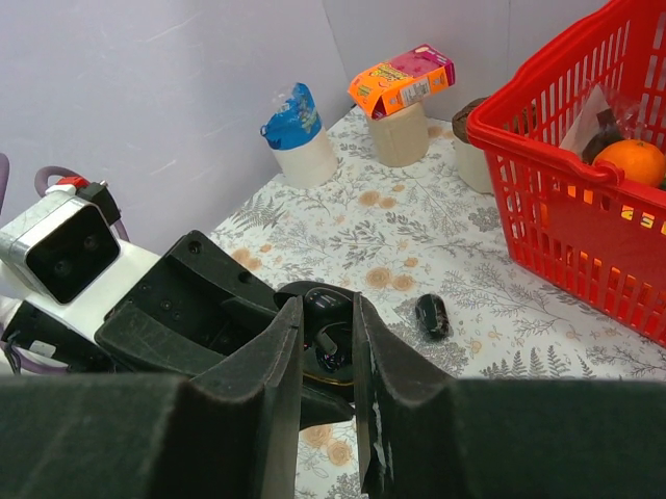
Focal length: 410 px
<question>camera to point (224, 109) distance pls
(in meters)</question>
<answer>0.808 meters</answer>
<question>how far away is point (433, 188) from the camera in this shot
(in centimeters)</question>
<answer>71.3 centimeters</answer>
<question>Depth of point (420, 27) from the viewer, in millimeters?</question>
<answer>738 millimeters</answer>
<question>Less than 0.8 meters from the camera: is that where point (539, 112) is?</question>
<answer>Yes</answer>
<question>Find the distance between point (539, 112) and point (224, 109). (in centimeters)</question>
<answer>58.2 centimeters</answer>
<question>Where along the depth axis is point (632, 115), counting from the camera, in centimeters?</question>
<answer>55.1 centimeters</answer>
